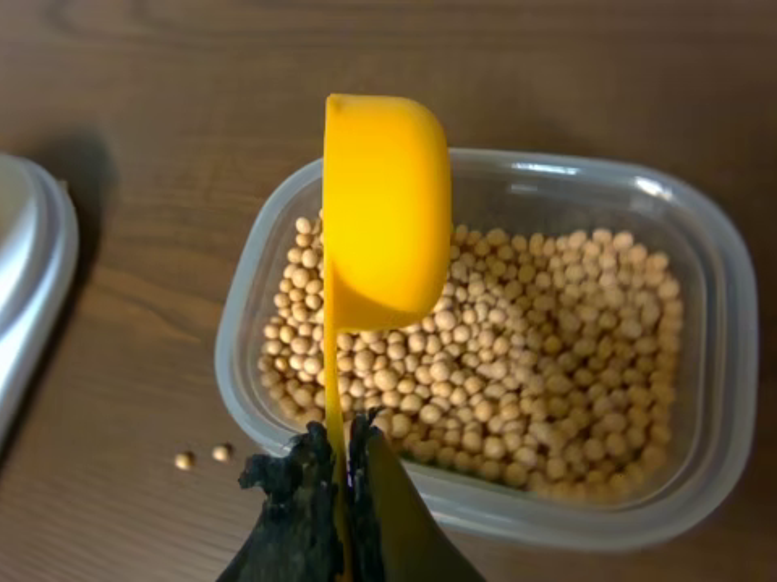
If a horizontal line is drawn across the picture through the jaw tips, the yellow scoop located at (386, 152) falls above it.
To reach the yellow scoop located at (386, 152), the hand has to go right.
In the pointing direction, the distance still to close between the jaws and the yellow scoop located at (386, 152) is 4.3 centimetres.
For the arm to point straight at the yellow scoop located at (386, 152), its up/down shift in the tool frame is 5.1 centimetres up.
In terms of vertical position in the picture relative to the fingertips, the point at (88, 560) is further down.
